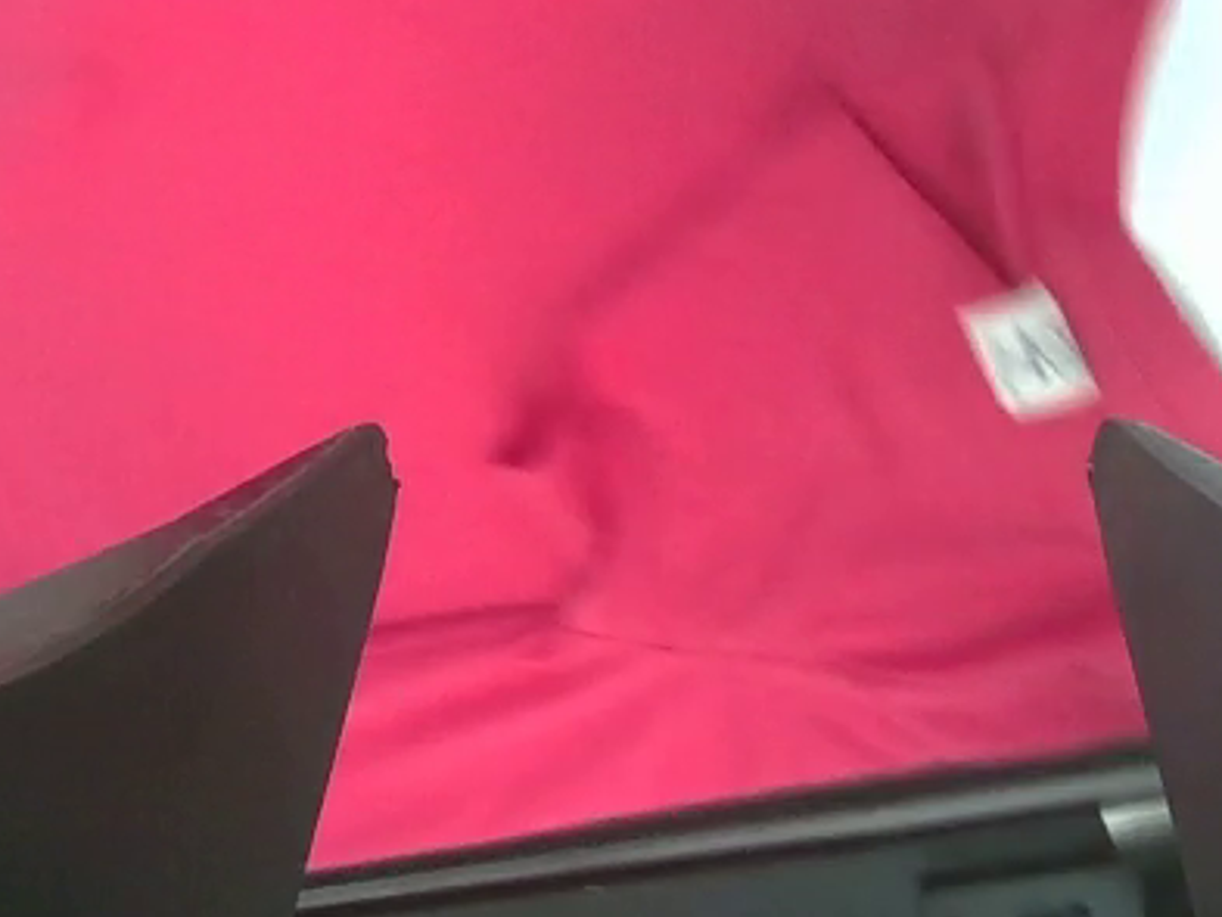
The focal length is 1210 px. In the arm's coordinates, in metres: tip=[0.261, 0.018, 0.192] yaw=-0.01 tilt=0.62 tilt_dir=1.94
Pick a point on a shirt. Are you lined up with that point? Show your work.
Shirt: pixel (436, 166)
Going straight down, the gripper lands at: (927, 159)
Offset right in the image ≈ -0.145 m
Offset up in the image ≈ -0.008 m
Image right, in the arm's axes = (cos(yaw), sin(yaw)) = (cos(-0.01), sin(-0.01)) = (1.000, -0.010)
Image up, in the arm's axes = (-sin(yaw), cos(yaw)) = (0.010, 1.000)
Move = offset right * image right + offset up * image up = -0.145 * (1.000, -0.010) + (-0.008) * (0.010, 1.000) = (-0.145, -0.007) m
Target = tip + move = (0.261, 0.018) + (-0.145, -0.007) = (0.116, 0.011) m
Length of the move = sqrt((-0.145)^2 + (-0.007)^2) = 0.145 m
Lined up (within 0.02 m)? 0.145 >= 0.02, so no
